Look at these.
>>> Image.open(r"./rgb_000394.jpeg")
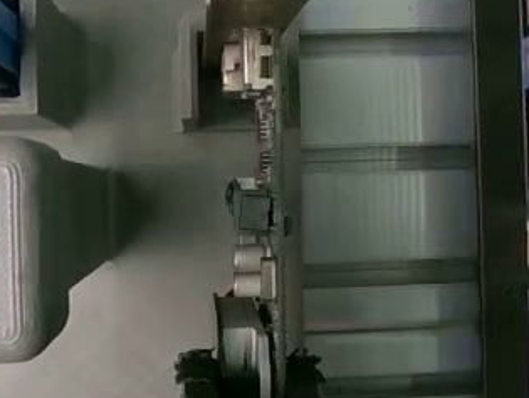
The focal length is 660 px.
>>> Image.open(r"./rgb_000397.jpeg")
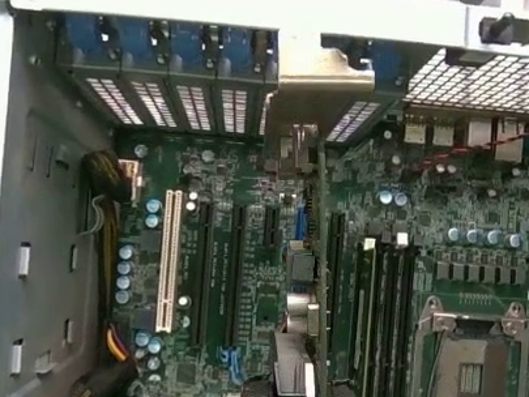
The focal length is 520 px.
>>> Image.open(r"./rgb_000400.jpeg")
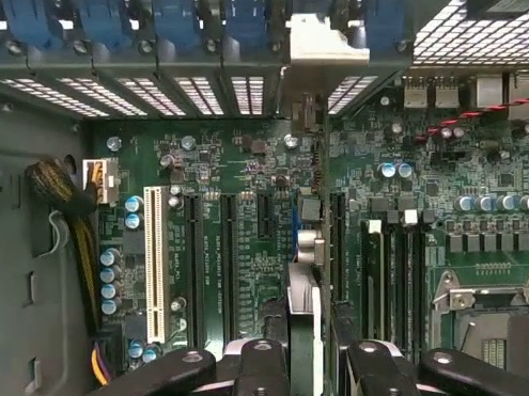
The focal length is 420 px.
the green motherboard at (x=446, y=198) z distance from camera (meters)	0.243
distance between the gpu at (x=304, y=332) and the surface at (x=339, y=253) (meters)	0.108
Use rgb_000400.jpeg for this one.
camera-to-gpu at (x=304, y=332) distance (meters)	0.134
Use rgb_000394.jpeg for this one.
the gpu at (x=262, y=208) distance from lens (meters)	0.154
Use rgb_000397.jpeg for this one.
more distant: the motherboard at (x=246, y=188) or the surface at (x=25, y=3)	motherboard at (x=246, y=188)
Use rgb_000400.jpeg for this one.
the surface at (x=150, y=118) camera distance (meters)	0.238
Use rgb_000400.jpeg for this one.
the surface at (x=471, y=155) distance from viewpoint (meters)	0.243
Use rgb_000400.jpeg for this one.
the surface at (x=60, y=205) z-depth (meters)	0.177
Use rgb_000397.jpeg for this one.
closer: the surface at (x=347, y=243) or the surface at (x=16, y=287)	surface at (x=16, y=287)
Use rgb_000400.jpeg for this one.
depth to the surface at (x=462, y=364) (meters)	0.097
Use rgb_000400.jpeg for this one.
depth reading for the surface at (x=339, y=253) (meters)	0.237
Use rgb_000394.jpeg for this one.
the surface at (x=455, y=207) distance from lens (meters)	0.233
